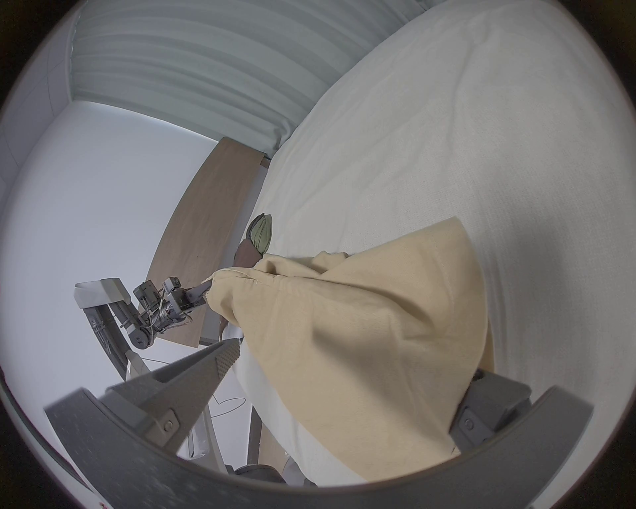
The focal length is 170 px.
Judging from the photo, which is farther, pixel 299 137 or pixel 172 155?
pixel 172 155

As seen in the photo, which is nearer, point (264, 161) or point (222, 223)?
point (222, 223)

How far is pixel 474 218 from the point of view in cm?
10.3

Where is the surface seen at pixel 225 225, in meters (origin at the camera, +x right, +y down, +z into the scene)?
(-0.597, -0.190, 1.027)

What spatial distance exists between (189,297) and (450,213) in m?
0.480

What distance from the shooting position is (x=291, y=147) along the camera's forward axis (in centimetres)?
83.4

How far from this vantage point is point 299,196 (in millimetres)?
441

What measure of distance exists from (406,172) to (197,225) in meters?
1.140

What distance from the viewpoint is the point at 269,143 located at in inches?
46.25

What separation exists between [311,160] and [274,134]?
3.139 feet

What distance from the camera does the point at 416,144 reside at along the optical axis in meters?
0.168

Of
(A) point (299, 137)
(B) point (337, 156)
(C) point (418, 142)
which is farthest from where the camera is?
(A) point (299, 137)

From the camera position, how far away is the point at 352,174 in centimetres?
26.6

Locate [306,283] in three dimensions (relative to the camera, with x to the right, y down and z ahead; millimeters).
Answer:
(-11, 30, 182)

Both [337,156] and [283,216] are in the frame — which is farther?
[283,216]

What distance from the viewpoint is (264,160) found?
130.9 centimetres

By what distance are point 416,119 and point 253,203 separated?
1.183m

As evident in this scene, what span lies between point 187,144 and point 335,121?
1.326 meters

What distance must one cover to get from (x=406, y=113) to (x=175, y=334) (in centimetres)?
125.4

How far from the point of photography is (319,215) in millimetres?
317

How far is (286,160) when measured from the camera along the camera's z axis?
0.806 meters

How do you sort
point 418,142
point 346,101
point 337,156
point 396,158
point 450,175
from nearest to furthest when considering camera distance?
point 450,175 < point 418,142 < point 396,158 < point 337,156 < point 346,101

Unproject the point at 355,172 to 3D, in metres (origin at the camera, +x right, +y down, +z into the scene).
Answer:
(0.062, -0.134, 0.260)
